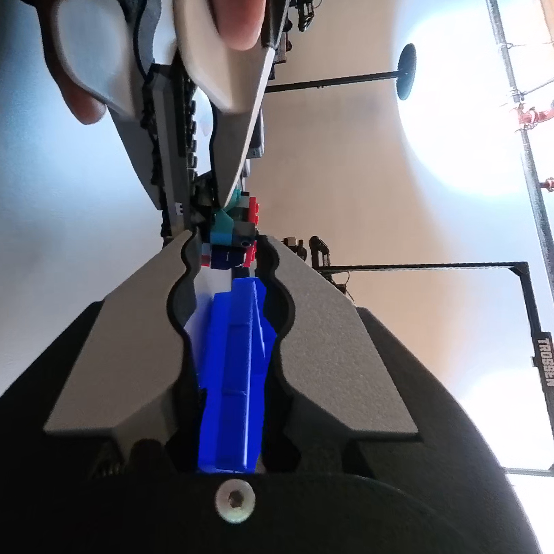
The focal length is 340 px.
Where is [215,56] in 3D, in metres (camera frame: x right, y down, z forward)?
(-0.021, -0.074, 0.110)

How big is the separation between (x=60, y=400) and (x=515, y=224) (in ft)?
11.25

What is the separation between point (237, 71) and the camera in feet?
0.40

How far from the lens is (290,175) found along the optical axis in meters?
3.10

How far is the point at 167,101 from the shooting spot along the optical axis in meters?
0.11

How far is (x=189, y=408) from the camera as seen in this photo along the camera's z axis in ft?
0.25

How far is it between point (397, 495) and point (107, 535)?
0.139 feet

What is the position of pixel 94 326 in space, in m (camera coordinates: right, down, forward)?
(-0.046, 0.012, 0.081)

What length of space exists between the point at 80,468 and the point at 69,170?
0.13 metres

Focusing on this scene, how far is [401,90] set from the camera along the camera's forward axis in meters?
2.92

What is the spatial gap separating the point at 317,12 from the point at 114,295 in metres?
4.24

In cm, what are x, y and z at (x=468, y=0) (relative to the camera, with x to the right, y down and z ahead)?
(172.4, -255.5, 331.2)

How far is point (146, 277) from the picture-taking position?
100mm

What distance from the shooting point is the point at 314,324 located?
0.09m

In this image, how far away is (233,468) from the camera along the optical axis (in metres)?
0.29

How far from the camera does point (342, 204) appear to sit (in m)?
3.03
